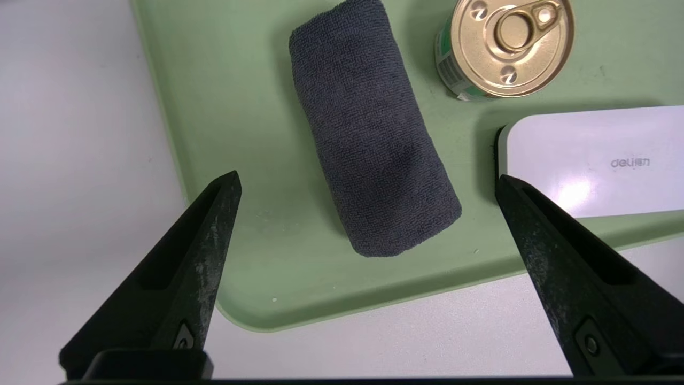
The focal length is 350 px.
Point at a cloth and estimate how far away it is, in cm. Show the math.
Position in the image: (374, 139)
Endpoints: (316, 149), (419, 109)
Size in pixels = √((419 - 316)² + (149 - 109)²) = 110 px
Actual size ≈ 5.7 cm
Distance from the camera = focal length × actual size / size in pixels = 350 × 5.7 / 110 = 18.1 cm
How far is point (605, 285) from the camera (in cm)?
7.5
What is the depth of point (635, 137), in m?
0.19
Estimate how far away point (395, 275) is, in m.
0.22
